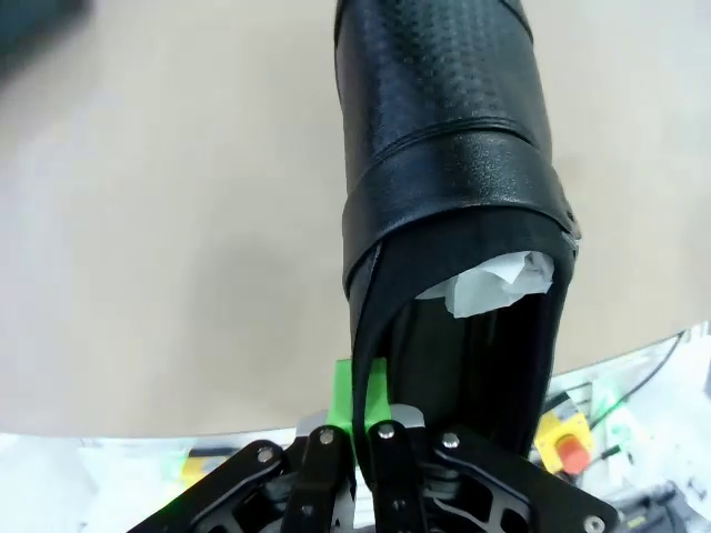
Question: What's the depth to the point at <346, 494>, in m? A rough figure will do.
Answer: approximately 0.09 m

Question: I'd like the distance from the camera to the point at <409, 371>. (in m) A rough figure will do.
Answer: approximately 0.15 m

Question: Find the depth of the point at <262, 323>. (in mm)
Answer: approximately 316 mm

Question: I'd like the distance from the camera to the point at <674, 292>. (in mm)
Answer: approximately 303 mm

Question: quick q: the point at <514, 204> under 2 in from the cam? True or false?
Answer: false

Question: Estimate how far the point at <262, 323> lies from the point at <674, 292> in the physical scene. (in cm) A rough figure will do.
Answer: approximately 38 cm

